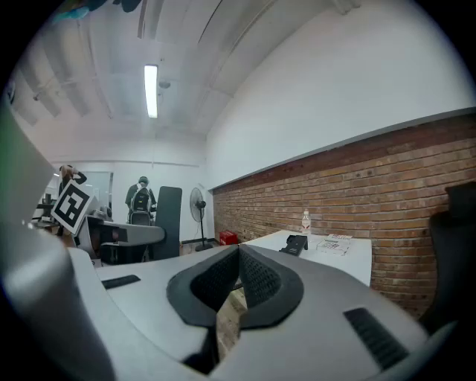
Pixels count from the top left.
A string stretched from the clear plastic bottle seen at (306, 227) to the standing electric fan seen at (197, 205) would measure 88.4 inches.
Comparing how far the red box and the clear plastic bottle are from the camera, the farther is the red box.
